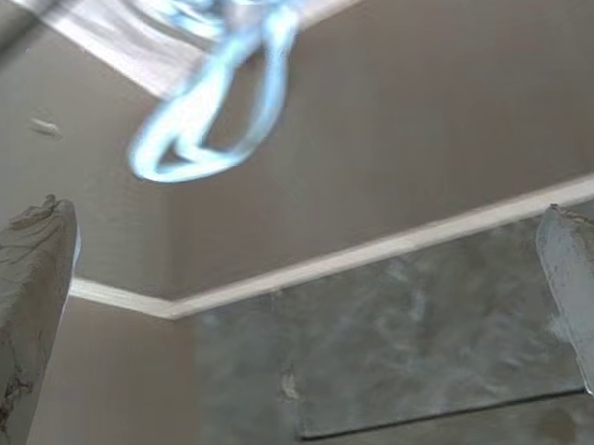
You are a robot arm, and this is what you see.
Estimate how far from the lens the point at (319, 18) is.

291 millimeters

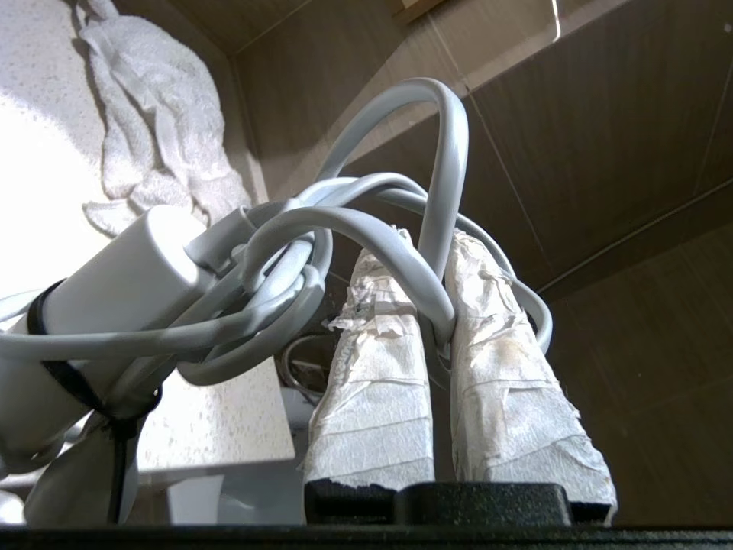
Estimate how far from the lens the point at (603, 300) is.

1261 millimeters

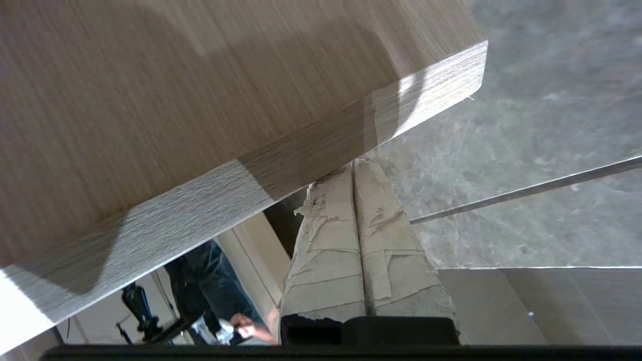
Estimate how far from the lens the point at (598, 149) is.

161 millimeters

